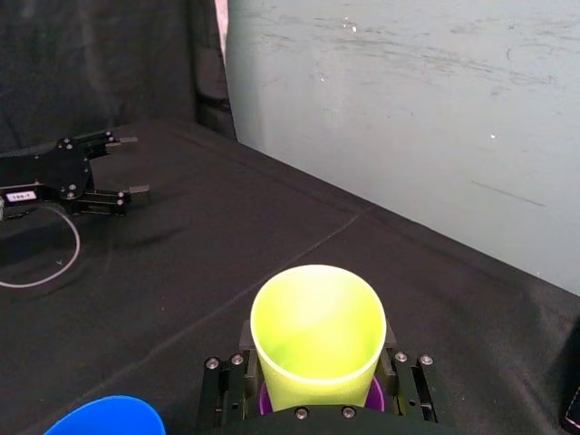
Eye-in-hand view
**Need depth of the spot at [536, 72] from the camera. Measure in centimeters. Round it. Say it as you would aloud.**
Fifty-two centimetres

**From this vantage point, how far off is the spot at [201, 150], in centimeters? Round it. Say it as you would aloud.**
Sixty-five centimetres

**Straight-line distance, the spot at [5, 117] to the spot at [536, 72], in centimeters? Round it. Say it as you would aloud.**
Eighty-eight centimetres

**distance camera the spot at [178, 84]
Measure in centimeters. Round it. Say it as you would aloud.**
Eighty centimetres

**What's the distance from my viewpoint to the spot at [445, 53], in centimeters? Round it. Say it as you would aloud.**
Sixty centimetres

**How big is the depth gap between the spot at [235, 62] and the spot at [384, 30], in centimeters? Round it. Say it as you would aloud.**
Thirty-nine centimetres

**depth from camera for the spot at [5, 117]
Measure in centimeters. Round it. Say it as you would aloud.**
Sixty-four centimetres

